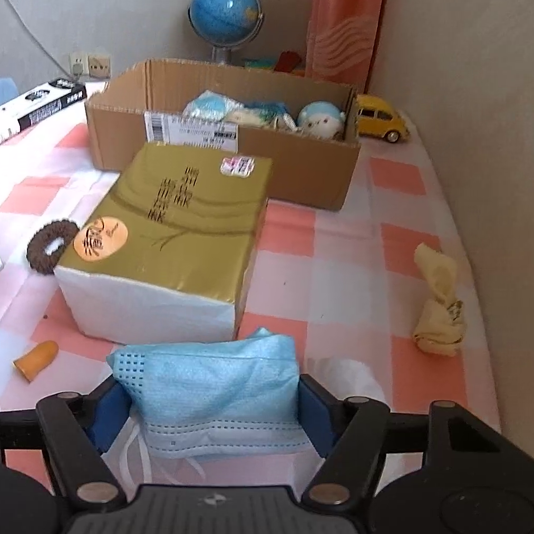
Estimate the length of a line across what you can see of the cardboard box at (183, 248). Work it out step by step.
Actual span ~ 9.5 cm
Opposite edges: (79, 231), (253, 260)
Span in pixels = sqrt((253 - 79)**2 + (260 - 231)**2) = 176 px
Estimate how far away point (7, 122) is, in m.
0.39
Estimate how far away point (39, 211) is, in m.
0.31
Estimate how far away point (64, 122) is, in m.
0.42
